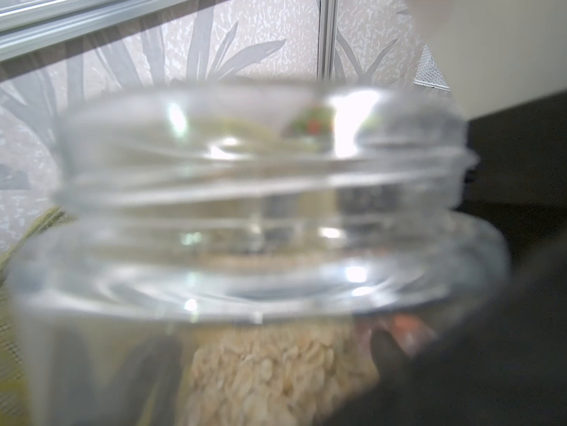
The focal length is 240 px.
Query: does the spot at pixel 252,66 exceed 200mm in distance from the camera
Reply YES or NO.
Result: YES.
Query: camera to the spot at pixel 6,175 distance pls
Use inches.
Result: 10.9in.
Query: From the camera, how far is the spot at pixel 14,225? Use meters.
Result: 0.302m.
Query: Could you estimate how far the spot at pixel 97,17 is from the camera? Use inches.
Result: 10.1in.
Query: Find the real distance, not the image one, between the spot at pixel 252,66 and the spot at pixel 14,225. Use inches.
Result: 18.4in.
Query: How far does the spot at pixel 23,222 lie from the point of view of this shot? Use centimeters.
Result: 30.8cm.
